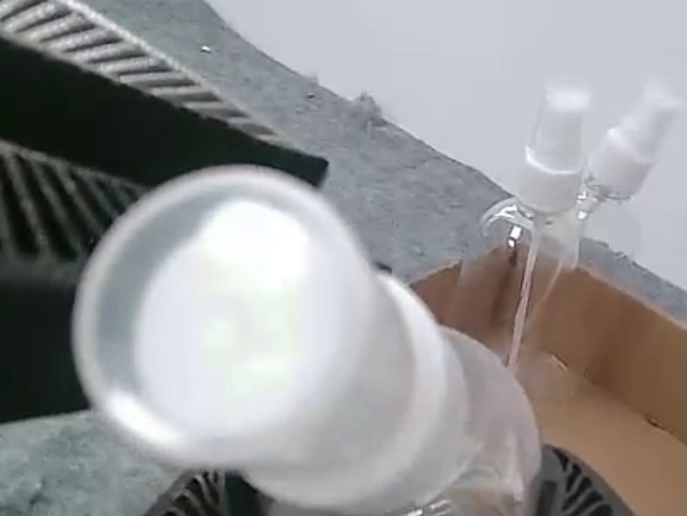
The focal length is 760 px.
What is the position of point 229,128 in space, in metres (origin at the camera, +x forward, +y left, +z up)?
(0.119, 0.017, 0.019)

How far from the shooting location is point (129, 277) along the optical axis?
0.204 ft

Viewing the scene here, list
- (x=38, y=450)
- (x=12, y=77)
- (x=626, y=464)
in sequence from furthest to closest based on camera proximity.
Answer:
(x=626, y=464)
(x=38, y=450)
(x=12, y=77)

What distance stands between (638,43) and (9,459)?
0.404 metres

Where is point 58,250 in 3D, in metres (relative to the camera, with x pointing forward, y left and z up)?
(0.078, 0.027, 0.001)

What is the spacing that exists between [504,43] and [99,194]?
48.5cm

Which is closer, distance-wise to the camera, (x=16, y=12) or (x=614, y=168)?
(x=16, y=12)

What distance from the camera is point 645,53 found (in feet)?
1.516

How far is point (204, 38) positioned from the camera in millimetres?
693

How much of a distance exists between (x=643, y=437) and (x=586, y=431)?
0.029m

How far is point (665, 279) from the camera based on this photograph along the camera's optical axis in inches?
19.39

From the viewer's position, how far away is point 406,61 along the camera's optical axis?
0.596m

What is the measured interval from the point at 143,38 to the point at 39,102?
1.932 ft

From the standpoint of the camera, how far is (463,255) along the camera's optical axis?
468 millimetres

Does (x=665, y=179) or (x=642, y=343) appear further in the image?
(x=665, y=179)

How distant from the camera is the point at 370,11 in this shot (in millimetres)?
606

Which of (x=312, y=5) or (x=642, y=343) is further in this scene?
(x=312, y=5)

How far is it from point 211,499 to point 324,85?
0.590 meters

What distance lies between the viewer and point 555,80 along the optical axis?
51.0 centimetres

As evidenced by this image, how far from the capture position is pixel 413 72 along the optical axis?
1.950ft

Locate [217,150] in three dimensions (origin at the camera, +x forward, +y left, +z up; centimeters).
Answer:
(12.2, 1.9, 1.6)

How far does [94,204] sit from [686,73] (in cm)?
44.3

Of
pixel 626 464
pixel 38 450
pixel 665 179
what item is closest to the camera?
pixel 38 450
